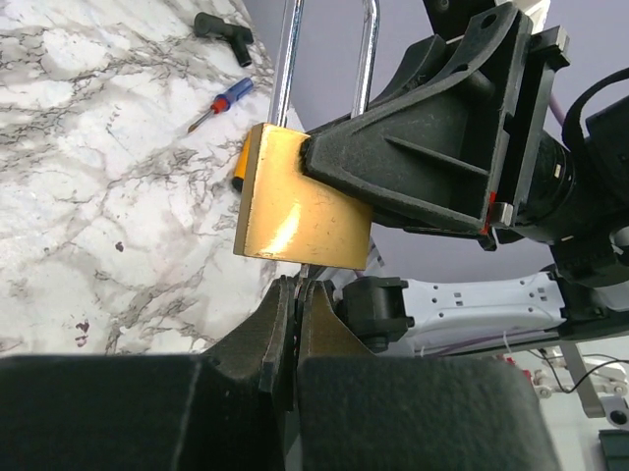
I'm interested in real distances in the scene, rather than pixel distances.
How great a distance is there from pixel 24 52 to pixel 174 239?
21.0cm

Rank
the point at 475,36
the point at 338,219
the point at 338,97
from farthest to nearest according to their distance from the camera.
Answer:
the point at 338,97, the point at 475,36, the point at 338,219

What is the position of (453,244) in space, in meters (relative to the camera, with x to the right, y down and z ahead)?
(0.257, 0.009, 0.729)

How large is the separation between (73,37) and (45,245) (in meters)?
0.22

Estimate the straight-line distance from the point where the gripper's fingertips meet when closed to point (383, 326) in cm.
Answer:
31.0

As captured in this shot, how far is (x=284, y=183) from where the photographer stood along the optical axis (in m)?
0.13

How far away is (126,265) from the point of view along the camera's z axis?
355 millimetres

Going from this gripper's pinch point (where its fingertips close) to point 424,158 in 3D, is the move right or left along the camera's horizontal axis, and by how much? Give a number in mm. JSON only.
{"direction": "right", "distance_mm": 49}

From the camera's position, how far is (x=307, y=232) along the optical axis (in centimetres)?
13.5

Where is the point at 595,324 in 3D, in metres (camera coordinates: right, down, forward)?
(0.326, 0.099, 0.447)

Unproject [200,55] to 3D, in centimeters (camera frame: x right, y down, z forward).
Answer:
(-16.6, -26.0, 53.8)

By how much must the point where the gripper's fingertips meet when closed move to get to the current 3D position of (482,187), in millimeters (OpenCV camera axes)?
(74, -40, 9)

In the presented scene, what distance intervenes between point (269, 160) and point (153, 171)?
0.33 meters

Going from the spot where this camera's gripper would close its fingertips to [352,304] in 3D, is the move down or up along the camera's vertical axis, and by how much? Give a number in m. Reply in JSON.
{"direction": "down", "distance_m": 0.059}

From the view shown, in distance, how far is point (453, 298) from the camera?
0.46 meters

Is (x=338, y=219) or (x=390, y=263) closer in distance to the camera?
(x=338, y=219)

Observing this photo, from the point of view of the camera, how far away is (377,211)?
17.0 centimetres

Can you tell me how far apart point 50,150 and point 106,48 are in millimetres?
152

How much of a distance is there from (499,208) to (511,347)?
657 millimetres

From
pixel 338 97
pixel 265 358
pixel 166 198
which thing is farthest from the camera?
pixel 338 97

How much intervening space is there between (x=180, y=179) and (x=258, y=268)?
148 mm

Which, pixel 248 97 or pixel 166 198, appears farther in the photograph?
pixel 248 97

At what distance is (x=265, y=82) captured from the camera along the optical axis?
0.66 meters

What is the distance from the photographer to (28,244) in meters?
0.29

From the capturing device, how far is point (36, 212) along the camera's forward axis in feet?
1.01

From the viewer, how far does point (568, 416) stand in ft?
8.07

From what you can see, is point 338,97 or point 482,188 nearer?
point 482,188
